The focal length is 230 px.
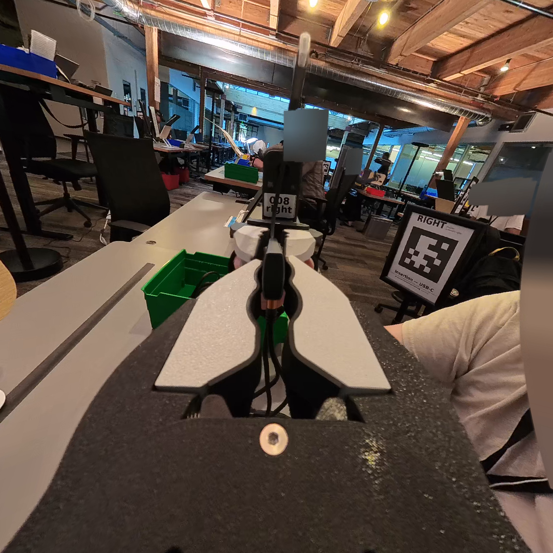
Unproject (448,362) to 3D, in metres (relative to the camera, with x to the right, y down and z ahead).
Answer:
(0.287, 0.143, 0.386)

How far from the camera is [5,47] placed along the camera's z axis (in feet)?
4.694

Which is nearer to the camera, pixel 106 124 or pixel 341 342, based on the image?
pixel 341 342

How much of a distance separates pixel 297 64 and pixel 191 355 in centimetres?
28.1

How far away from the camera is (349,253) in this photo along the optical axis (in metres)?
3.311

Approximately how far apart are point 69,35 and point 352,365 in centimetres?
834.1

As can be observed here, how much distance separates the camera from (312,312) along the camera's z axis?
0.089 meters

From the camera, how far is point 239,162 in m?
2.337

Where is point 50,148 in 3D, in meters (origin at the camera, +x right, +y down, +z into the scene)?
(-2.203, -1.251, 2.262)

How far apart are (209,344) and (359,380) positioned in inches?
1.84

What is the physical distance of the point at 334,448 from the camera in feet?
0.158

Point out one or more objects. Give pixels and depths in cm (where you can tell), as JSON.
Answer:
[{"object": "green bin", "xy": [167, 287]}, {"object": "black USB-C plug", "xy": [272, 279], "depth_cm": 11.0}, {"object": "grey table", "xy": [60, 329], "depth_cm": 43.7}]

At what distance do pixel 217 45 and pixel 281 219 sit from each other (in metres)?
6.380

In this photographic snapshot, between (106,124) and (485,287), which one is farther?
(106,124)

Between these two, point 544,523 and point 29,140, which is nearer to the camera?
point 544,523

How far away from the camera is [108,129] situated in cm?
360.2

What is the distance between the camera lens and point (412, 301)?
0.867 meters

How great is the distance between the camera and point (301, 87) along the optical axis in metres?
0.229
